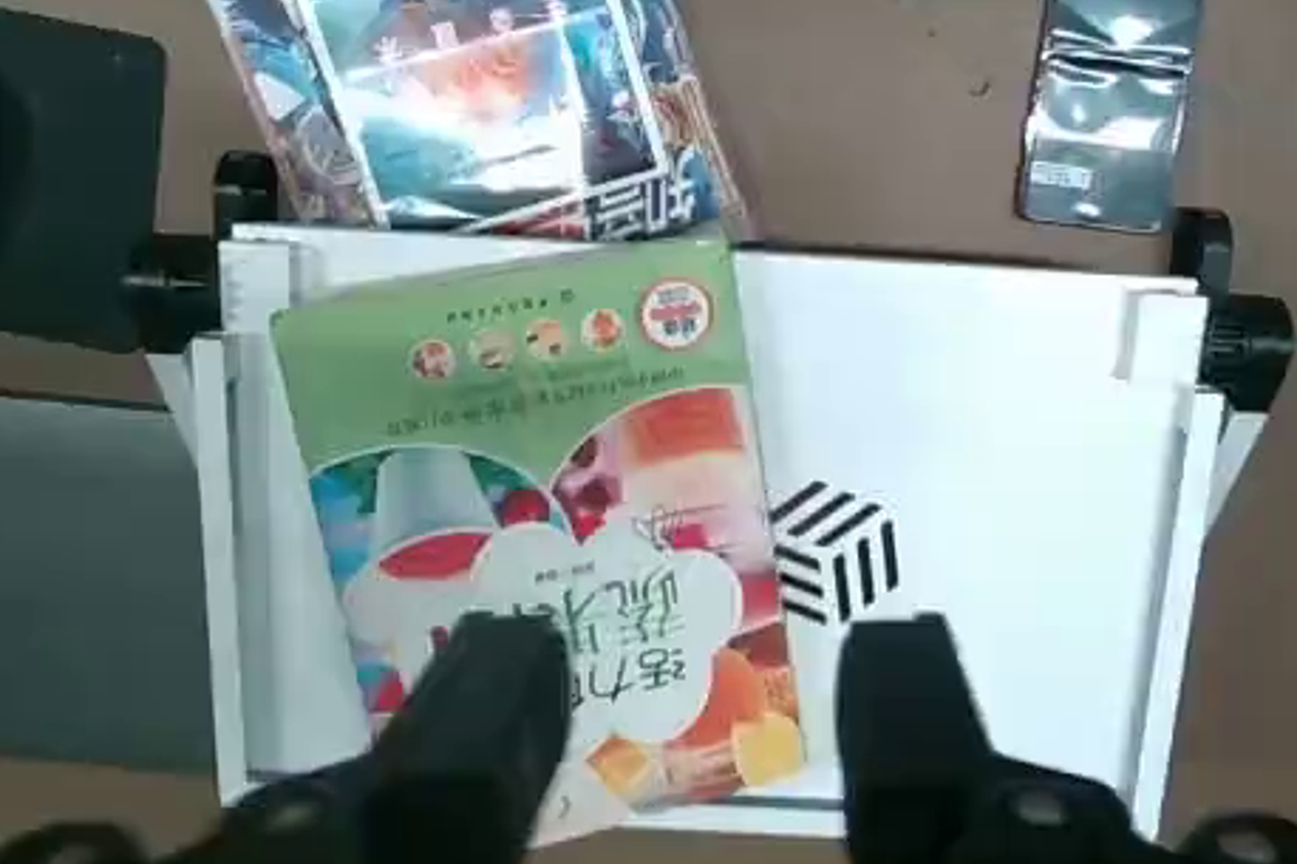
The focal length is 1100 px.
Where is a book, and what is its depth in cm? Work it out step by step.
Location: (528, 437)
Edges: (336, 584), (766, 514)
Size in pixels = √((766 − 336)² + (584 − 514)²) = 436 px
Real size ≈ 16.8 cm
Distance from the camera = focal length × real size ÷ size in pixels = 1100 × 16.8 ÷ 436 = 42.4 cm
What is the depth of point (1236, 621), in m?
0.60
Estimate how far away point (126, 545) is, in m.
0.58
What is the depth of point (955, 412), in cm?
46.0
